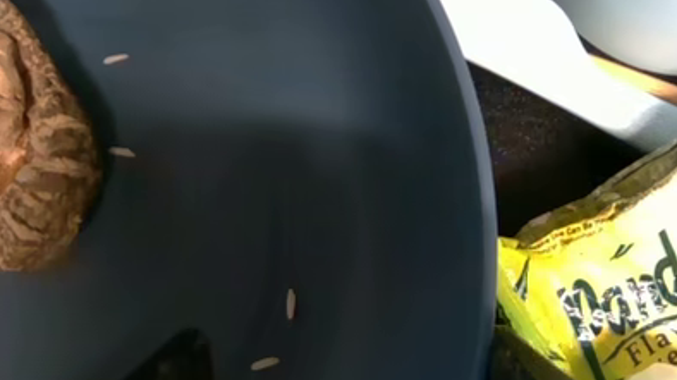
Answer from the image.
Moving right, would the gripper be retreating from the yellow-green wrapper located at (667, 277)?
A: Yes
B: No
B
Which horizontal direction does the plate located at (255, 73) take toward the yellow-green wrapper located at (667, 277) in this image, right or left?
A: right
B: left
A
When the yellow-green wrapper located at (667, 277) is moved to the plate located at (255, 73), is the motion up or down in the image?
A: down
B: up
B
